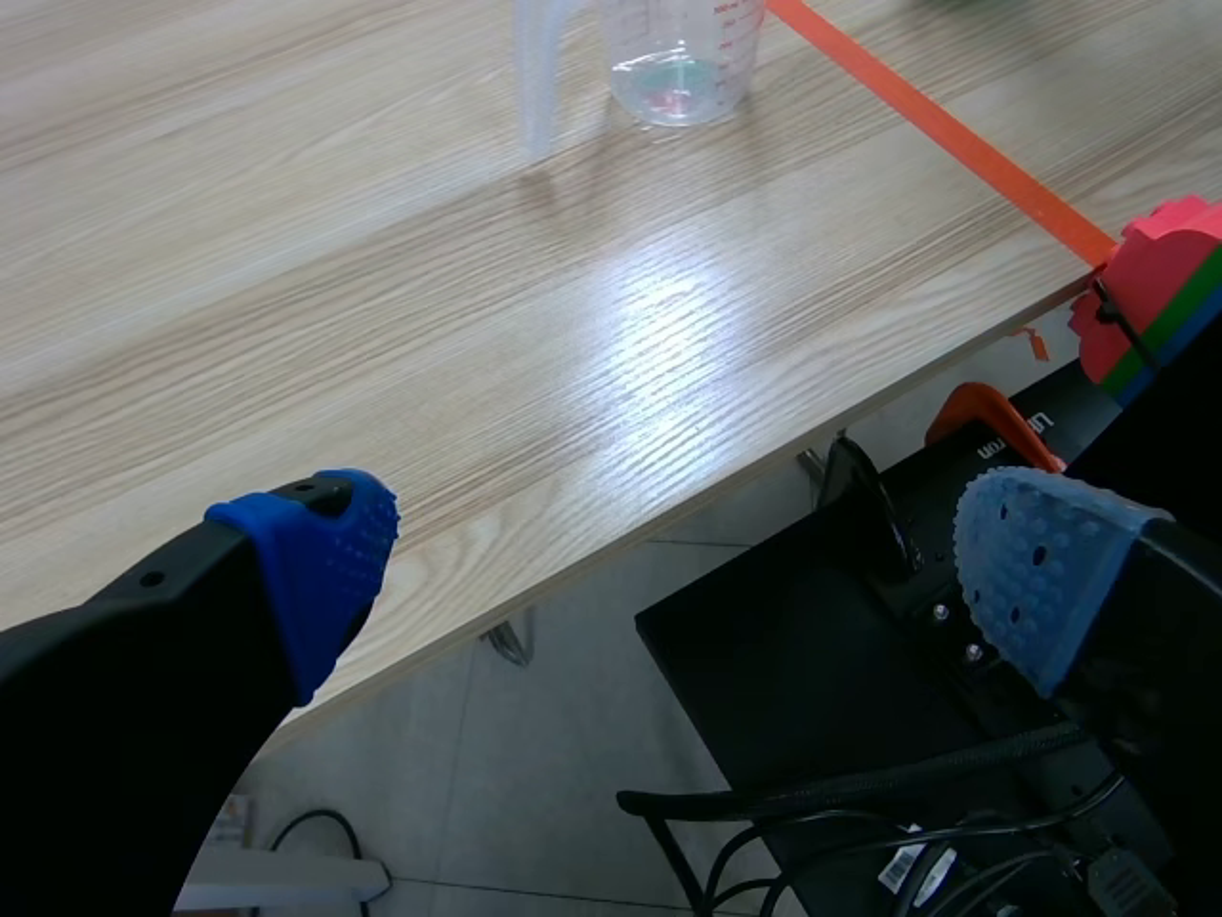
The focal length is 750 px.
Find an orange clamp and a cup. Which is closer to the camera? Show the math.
Orange clamp: at (995, 419), depth ≈ 52.7 cm
Cup: at (680, 54), depth ≈ 34.6 cm
Depths: 34.6 < 52.7
Answer: cup
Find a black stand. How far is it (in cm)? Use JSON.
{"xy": [862, 671], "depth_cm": 47.1}
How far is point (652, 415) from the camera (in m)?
0.305
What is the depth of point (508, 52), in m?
0.427
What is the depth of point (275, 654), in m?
0.089
